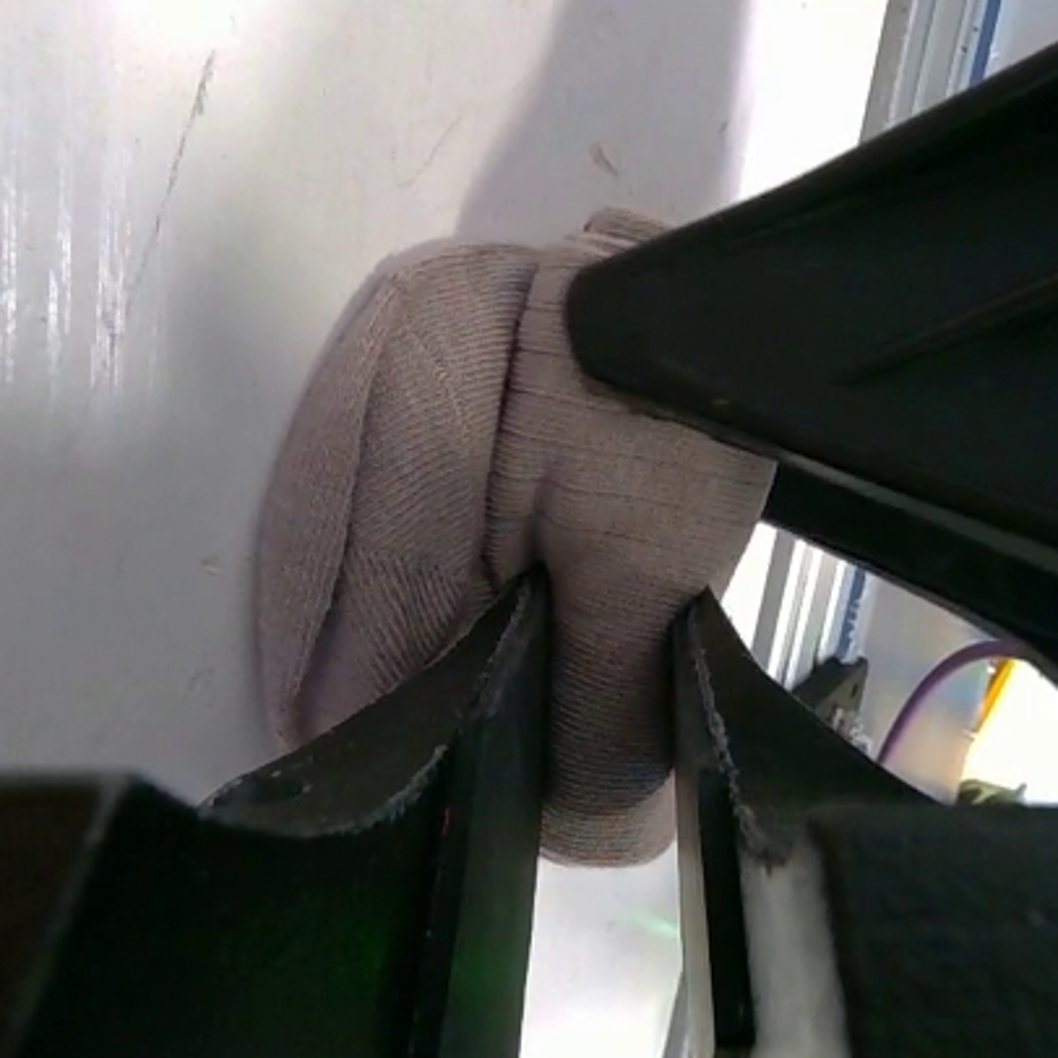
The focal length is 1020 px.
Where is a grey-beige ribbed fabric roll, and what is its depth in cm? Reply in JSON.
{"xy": [457, 457], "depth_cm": 12.6}
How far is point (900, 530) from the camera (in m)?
0.17
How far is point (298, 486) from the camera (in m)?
0.12
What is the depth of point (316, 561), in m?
0.12
